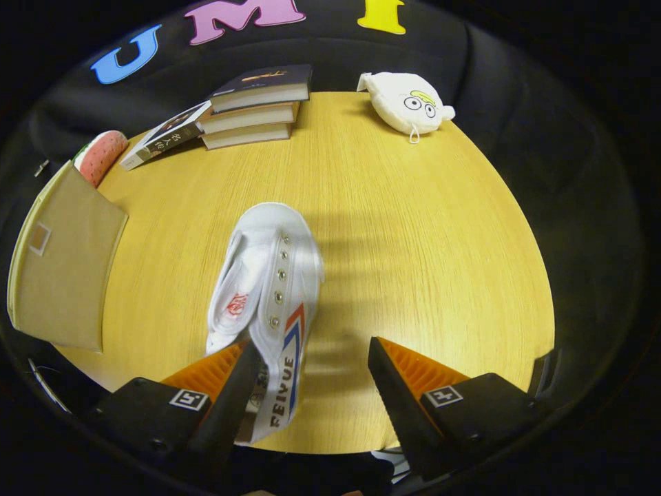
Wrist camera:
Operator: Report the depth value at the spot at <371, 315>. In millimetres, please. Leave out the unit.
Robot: 205
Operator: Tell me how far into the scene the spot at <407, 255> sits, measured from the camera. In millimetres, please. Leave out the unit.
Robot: 236
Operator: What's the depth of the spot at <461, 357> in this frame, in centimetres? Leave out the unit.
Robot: 17.6
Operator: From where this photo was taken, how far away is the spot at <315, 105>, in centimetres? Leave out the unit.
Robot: 42.7
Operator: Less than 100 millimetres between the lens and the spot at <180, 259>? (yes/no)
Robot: no
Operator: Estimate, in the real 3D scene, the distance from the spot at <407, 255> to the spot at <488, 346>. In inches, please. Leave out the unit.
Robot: 6.1
